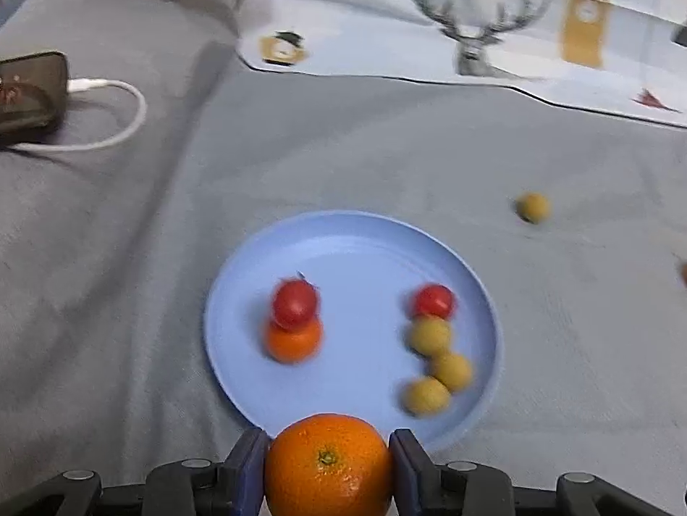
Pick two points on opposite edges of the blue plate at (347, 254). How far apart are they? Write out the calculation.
Real size ≈ 19.8 cm
Edge pixels: (203, 313), (502, 340)
Size in the image = √((502 - 203)² + (340 - 313)²) = 300 px
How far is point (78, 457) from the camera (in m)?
0.253
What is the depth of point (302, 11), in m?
0.590
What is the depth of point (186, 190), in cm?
43.4
